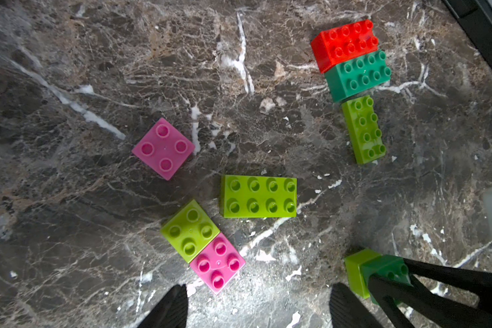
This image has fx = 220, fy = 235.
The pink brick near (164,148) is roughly 3 cm across.
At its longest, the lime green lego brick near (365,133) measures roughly 6 cm.
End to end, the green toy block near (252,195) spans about 7 cm.
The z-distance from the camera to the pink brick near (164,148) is 16 cm.
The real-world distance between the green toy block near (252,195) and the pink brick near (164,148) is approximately 7 cm.
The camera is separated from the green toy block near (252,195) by 18 cm.
